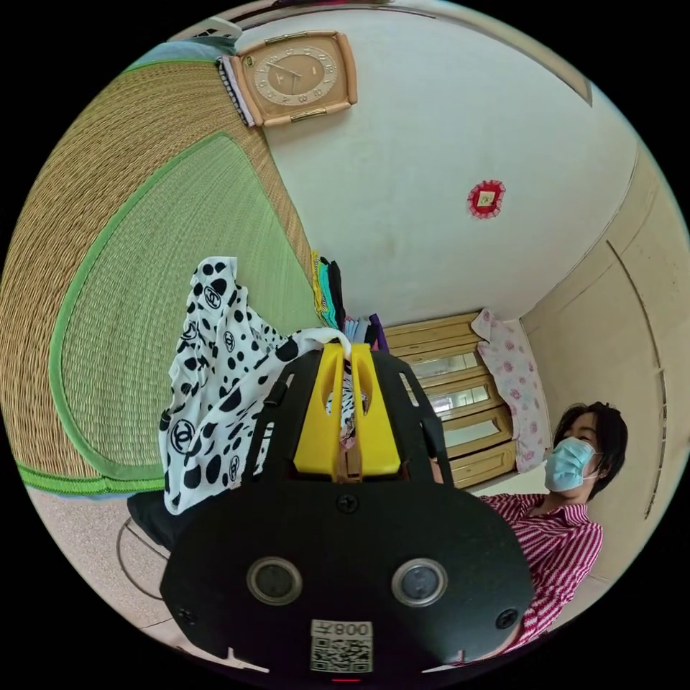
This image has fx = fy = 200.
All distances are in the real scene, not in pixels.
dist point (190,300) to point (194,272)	5.7 cm
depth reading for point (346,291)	177.8 cm
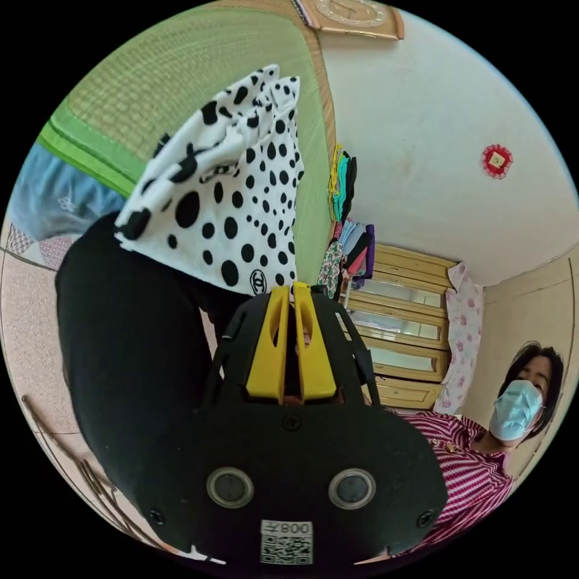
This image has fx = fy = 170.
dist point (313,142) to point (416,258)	213.0 cm
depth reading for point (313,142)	52.1 cm
